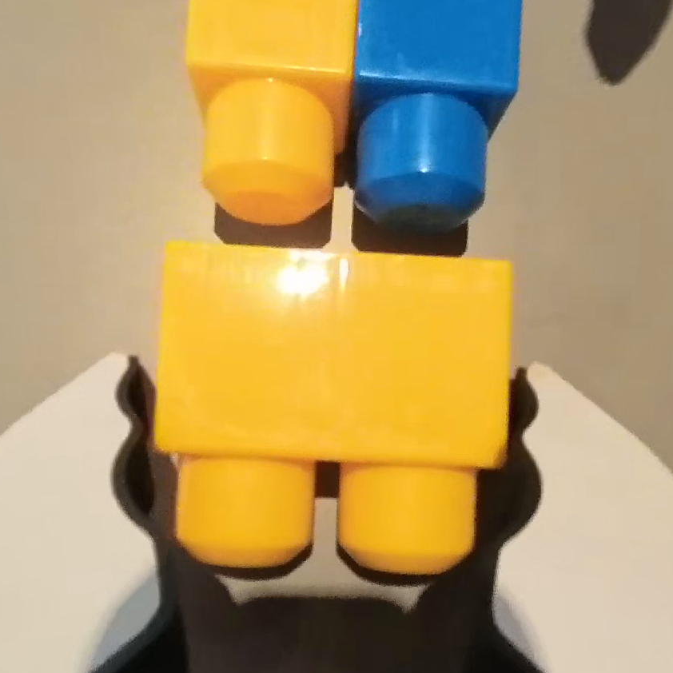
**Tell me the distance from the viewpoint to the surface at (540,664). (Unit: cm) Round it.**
Approximately 6 cm

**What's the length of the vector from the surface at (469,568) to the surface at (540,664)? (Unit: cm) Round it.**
Approximately 8 cm

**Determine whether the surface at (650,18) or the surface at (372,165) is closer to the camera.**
The surface at (372,165)

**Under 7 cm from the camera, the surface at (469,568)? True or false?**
False

